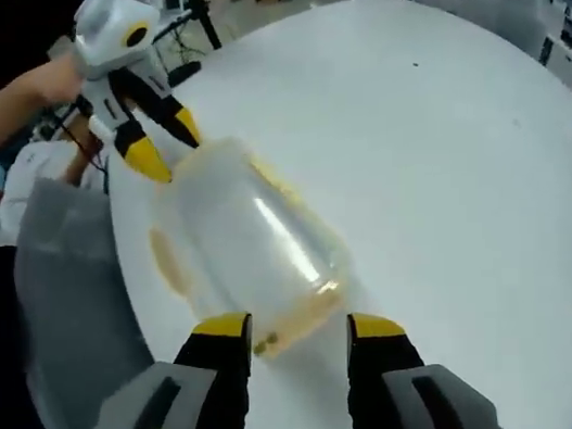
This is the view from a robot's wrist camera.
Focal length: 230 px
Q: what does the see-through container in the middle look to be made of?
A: It looks like clear plastic.
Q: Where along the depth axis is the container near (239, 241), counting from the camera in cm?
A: 24.5 centimeters
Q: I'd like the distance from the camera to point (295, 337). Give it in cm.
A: 19.1 centimeters
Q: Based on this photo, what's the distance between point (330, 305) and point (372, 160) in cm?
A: 16.6 centimeters
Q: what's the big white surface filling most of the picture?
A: It's a tabletop with a curved edge.
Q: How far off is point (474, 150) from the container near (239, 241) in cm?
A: 31.7 centimeters
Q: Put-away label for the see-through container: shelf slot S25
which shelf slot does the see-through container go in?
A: It goes in shelf slot S25.
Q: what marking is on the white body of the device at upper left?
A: It has a yellow patch with a dark oval in it.
